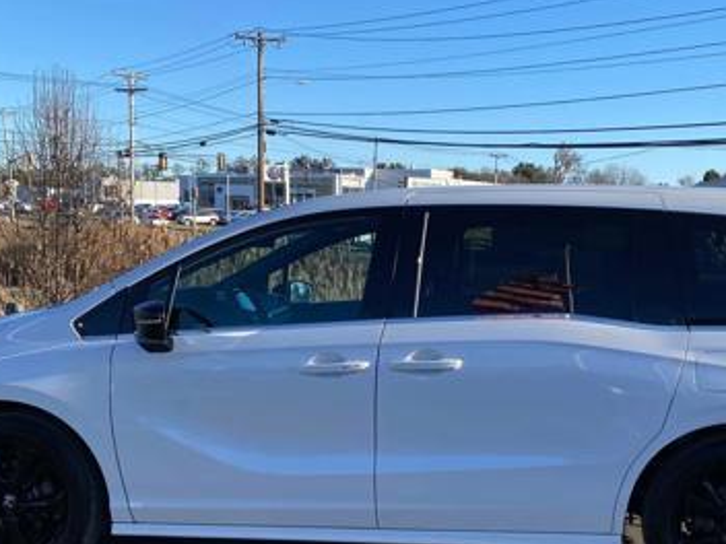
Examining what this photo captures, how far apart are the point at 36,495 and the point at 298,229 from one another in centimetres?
170

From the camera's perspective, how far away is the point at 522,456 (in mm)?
4297

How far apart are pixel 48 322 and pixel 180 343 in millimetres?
658

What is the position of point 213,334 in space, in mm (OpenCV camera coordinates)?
(-659, 283, 4638)

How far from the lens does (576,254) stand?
14.7ft

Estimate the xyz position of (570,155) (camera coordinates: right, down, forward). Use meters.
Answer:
(10.98, -6.17, 54.12)

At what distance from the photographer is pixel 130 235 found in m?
19.2

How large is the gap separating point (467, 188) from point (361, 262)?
600mm

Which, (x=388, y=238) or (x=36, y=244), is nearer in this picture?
(x=388, y=238)

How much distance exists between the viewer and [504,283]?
4478 millimetres

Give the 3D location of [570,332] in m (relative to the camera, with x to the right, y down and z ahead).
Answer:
(0.88, 0.26, 4.29)

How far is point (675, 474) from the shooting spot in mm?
4200

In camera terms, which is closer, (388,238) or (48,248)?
(388,238)

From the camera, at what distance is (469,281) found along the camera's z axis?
14.8 feet

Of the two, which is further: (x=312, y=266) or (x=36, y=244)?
(x=36, y=244)

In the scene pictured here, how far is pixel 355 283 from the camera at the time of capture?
4.65m

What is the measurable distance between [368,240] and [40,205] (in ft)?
46.3

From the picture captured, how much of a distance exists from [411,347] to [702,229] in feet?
4.48

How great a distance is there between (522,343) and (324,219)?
1.12m

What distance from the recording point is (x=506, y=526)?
14.3 feet

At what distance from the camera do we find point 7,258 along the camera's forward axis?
19.9m
